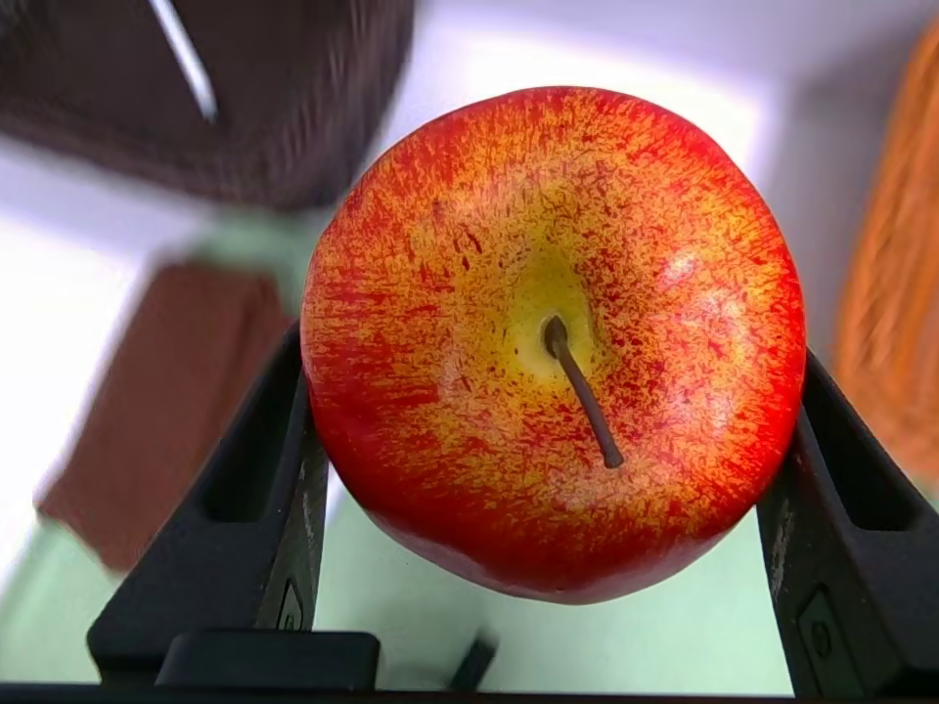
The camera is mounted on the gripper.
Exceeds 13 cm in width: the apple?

No

